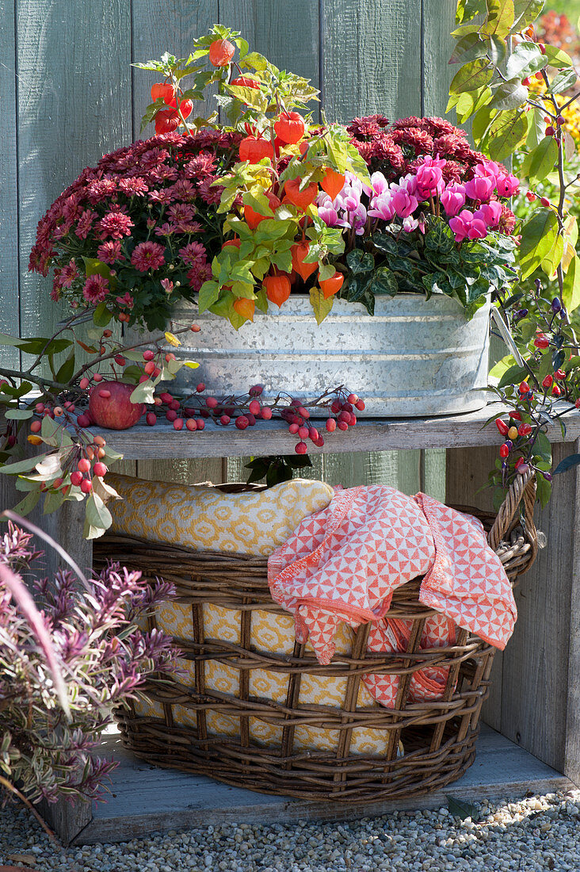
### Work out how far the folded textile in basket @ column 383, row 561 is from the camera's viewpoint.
Roughly 1.83 meters from the viewpoint.

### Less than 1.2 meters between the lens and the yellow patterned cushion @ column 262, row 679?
no

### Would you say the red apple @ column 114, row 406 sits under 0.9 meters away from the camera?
no

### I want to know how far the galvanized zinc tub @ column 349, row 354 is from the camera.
Somewhere near 1.95 meters.

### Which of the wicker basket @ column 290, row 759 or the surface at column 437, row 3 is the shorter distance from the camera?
Closer: the wicker basket @ column 290, row 759

